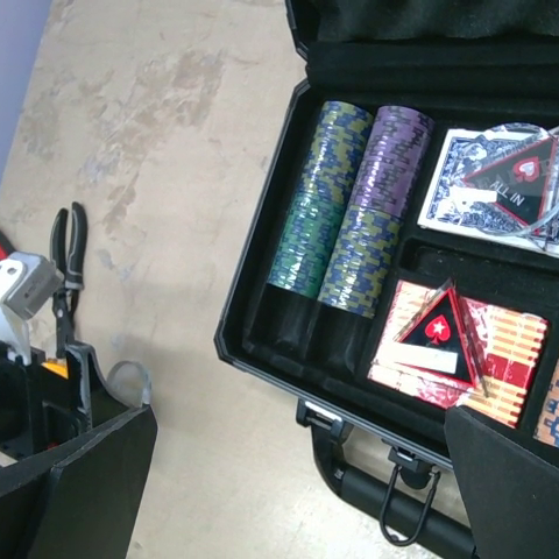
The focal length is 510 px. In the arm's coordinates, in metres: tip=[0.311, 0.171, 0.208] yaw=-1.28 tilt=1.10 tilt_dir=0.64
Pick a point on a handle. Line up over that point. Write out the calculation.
Handle: pixel (445, 536)
Spot straight below the gripper: (479, 414)
Error right in the picture ~ -0.020 m
Error up in the picture ~ -0.067 m
Picture right, in the arm's axes = (cos(yaw), sin(yaw)) = (cos(-1.28), sin(-1.28)) = (0.287, -0.958)
Picture up, in the arm's axes = (-sin(yaw), cos(yaw)) = (0.958, 0.287)
Move = error right * picture right + error up * picture up = -0.020 * (0.287, -0.958) + (-0.067) * (0.958, 0.287) = (-0.070, 0.000) m
Target = tip + move = (0.311, 0.171) + (-0.070, 0.000) = (0.241, 0.171) m
Distance to move = sqrt((-0.070)**2 + 0.000**2) = 0.070 m
Lined up already (within 0.02 m)? 0.070 >= 0.02, so no
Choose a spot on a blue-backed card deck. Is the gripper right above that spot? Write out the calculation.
Blue-backed card deck: pixel (458, 216)
Spot straight below the gripper: (479, 414)
Error right in the picture ~ 0.005 m (measured in the arm's xy plane; from this camera angle, the point appears left of the landing spot)
Error up in the picture ~ 0.118 m
Picture right, in the arm's axes = (cos(yaw), sin(yaw)) = (cos(-1.28), sin(-1.28)) = (0.287, -0.958)
Picture up, in the arm's axes = (-sin(yaw), cos(yaw)) = (0.958, 0.287)
Move = error right * picture right + error up * picture up = 0.005 * (0.287, -0.958) + 0.118 * (0.958, 0.287) = (0.114, 0.029) m
Target = tip + move = (0.311, 0.171) + (0.114, 0.029) = (0.425, 0.200) m
Distance to move = sqrt(0.114**2 + 0.029**2) = 0.118 m
Lined up (within 0.02 m)? 0.118 >= 0.02, so no
